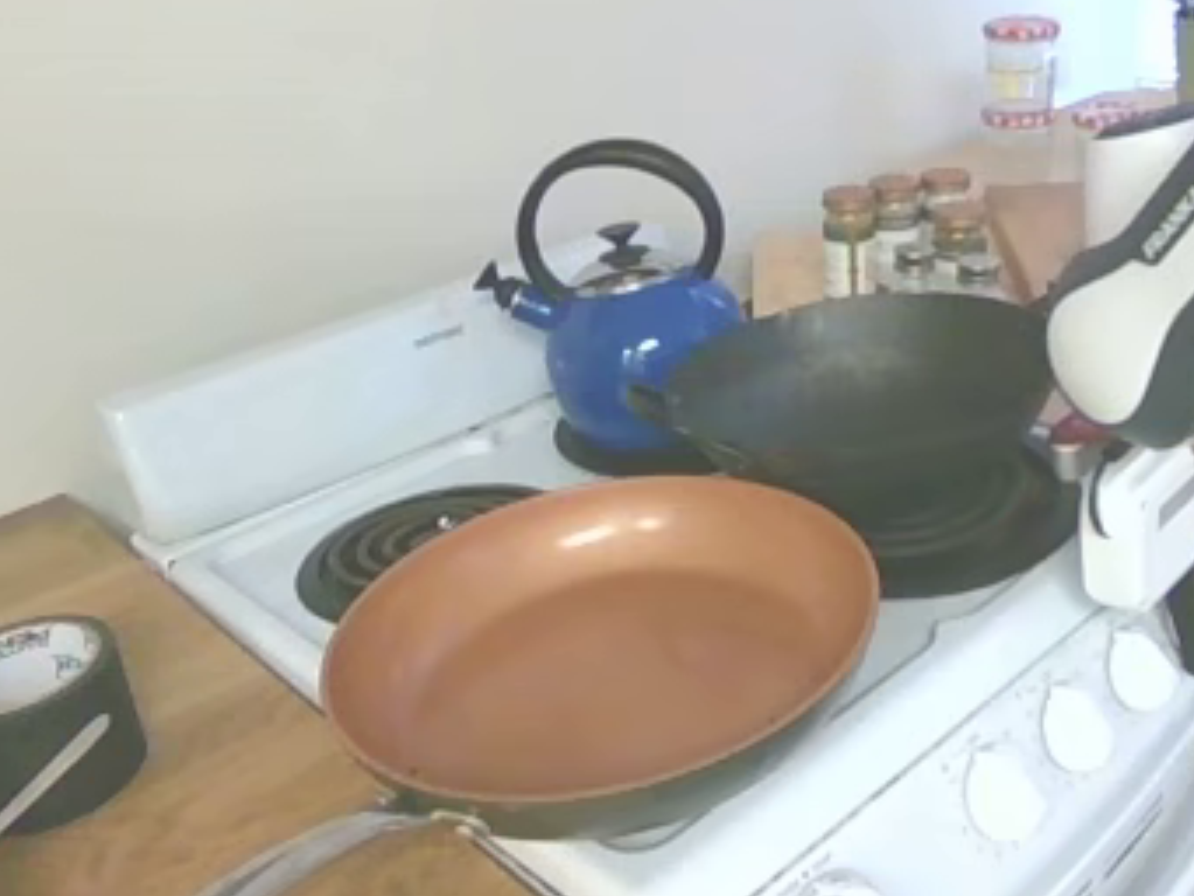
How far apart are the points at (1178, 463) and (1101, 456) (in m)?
0.05
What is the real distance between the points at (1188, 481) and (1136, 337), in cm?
19.7
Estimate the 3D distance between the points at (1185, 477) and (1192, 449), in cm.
1.7
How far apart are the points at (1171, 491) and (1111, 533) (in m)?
0.05
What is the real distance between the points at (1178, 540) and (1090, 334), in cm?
19.6
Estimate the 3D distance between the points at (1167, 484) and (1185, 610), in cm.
11.7
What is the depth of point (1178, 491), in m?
0.76
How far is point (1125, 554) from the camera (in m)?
0.73
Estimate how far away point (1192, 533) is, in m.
0.77
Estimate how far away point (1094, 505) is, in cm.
72.7
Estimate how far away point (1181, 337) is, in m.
0.59
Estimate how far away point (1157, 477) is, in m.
0.74
